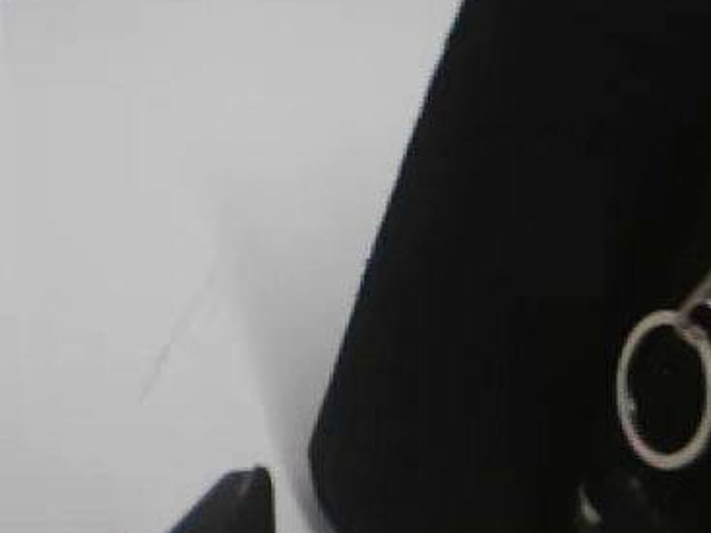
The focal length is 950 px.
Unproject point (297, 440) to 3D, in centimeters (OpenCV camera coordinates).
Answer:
(-1.7, 5.1, 27.9)

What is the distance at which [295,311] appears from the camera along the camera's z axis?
321 millimetres

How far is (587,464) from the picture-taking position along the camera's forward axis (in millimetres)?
176

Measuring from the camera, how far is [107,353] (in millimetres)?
296

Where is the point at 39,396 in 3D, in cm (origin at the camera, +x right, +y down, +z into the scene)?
(-9.0, 3.7, 27.9)

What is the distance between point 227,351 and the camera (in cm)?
30.4

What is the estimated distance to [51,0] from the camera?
0.441 meters

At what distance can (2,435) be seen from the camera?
268 millimetres

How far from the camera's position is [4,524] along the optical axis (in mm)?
247

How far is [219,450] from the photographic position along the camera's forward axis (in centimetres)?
27.4

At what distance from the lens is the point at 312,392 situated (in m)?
0.294

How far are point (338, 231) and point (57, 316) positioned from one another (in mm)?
105

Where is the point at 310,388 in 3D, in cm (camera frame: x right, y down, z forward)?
(-1.4, 3.8, 29.4)
